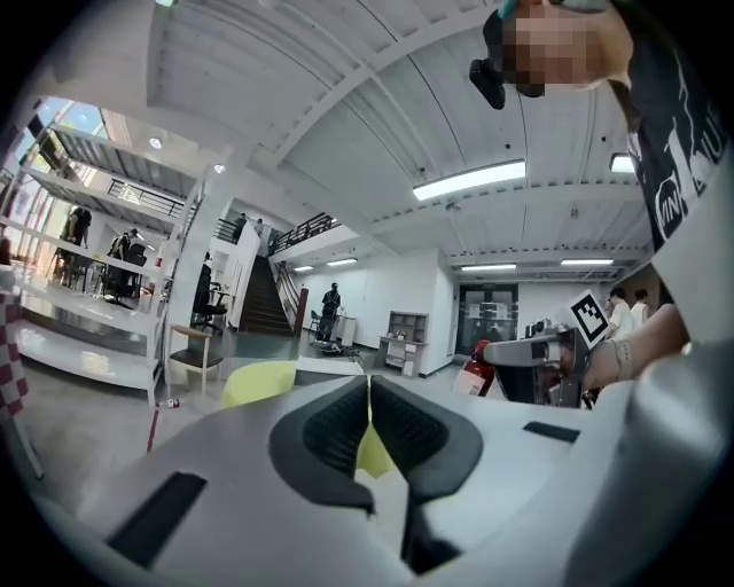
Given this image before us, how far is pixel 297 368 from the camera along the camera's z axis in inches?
21.24

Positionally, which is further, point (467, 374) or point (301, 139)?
point (301, 139)

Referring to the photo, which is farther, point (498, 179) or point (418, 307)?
point (418, 307)

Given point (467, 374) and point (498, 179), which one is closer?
point (467, 374)

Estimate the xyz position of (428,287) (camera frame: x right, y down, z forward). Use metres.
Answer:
(1.308, -0.106, 3.557)

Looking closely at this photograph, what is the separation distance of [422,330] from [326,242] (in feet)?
9.731

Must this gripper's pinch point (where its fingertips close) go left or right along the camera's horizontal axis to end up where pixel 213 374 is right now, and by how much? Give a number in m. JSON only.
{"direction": "left", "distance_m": 1.503}

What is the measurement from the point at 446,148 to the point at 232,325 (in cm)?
460.3

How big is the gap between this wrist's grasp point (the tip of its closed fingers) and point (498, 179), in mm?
2062

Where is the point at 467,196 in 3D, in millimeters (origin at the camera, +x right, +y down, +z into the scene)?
(1423, -1355, 2070)

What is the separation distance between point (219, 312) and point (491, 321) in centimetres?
665.3

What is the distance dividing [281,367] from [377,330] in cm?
343.0

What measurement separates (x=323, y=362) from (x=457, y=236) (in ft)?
11.351

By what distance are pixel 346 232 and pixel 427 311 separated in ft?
7.795

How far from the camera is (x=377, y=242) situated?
11.293ft

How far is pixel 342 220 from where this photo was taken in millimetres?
2799

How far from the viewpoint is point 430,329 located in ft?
10.927

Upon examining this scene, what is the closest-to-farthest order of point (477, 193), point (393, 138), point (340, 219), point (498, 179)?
1. point (498, 179)
2. point (393, 138)
3. point (477, 193)
4. point (340, 219)

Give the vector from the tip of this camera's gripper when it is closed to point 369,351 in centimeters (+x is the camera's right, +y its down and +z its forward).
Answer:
(6.3, 126.4, 361.5)

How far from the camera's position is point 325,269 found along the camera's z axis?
5625 mm

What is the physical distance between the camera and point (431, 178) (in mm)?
1907

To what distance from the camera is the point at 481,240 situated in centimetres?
304.7

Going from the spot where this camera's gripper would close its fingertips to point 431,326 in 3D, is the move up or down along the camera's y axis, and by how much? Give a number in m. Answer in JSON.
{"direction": "down", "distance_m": 0.637}

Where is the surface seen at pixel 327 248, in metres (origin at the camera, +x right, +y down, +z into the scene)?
(-0.984, -1.107, 4.221)

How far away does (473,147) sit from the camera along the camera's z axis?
1327 mm

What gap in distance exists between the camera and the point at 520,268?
3548 millimetres

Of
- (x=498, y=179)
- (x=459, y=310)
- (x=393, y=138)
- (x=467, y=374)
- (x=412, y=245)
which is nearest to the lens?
(x=467, y=374)
